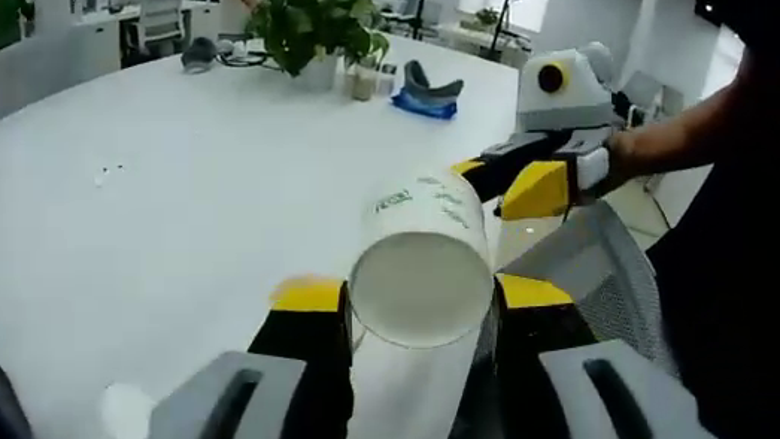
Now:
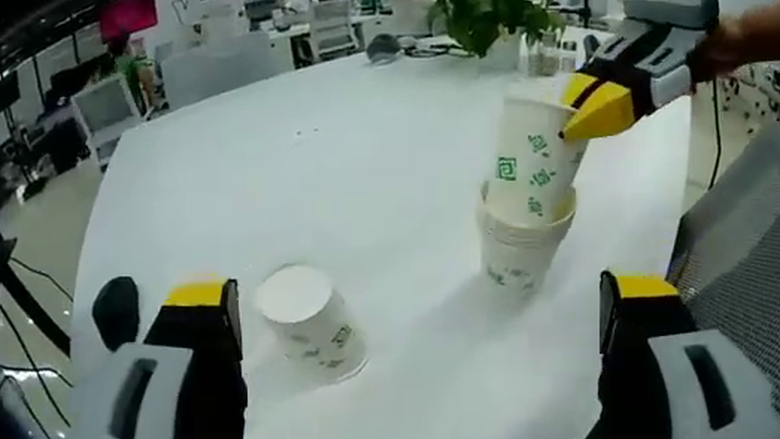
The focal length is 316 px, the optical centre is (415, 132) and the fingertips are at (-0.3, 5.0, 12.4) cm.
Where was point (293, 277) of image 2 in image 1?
[119, 394]
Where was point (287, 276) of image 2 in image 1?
[114, 392]
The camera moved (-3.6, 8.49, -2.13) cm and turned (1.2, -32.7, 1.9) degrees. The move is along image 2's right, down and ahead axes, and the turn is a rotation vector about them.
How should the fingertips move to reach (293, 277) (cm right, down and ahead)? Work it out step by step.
Match in image 1: (119, 394)
Lens distortion: too large to triangulate
Depth by eye: about 18.3 cm
Right of the camera: about -8.2 cm
Down from the camera: about 9.7 cm
From the fingertips = (right, down, depth) - fingertips = (-8.2, 9.7, 18.3) - (-0.3, 5.0, 12.4) = (-7.9, 4.7, 5.9) cm
Is that point where the fingertips would close? no
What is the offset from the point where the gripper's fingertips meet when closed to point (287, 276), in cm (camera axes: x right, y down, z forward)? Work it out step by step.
Match in image 1: (114, 392)
Lens distortion: too large to triangulate
Depth by eye: about 18.4 cm
Right of the camera: about -8.7 cm
Down from the camera: about 9.7 cm
From the fingertips = (right, down, depth) - fingertips = (-8.7, 9.7, 18.4) - (-0.3, 5.0, 12.4) = (-8.4, 4.7, 6.0) cm
Is that point where the fingertips would close? no
